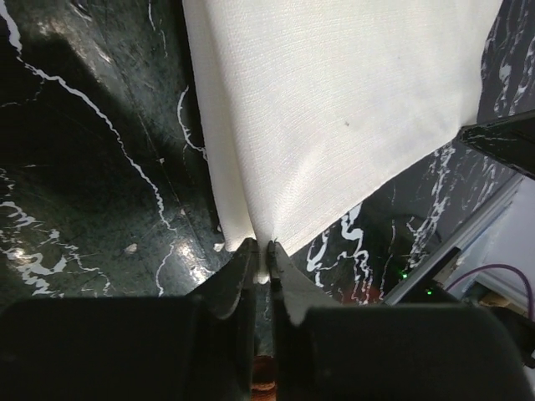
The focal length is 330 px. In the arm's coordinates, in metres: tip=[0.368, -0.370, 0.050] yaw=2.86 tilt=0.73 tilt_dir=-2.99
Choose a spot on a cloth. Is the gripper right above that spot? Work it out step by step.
Cloth: at (323, 96)
Spot straight below the gripper: (228, 216)
Offset right in the picture ≈ 0.061 m
Offset up in the picture ≈ 0.051 m
Picture right, in the arm's axes = (cos(yaw), sin(yaw)) = (cos(2.86), sin(2.86)) = (-0.961, 0.278)
Picture up, in the arm's axes = (-sin(yaw), cos(yaw)) = (-0.278, -0.961)
Move = offset right × picture right + offset up × picture up = 0.061 × (-0.961, 0.278) + 0.051 × (-0.278, -0.961) = (-0.073, -0.032) m
Goal = tip + move = (0.368, -0.370) + (-0.073, -0.032) = (0.295, -0.402) m
Length of the move = √((-0.073)² + (-0.032)²) = 0.080 m
Lined up (within 0.02 m)? 0.080 ≥ 0.02, so no
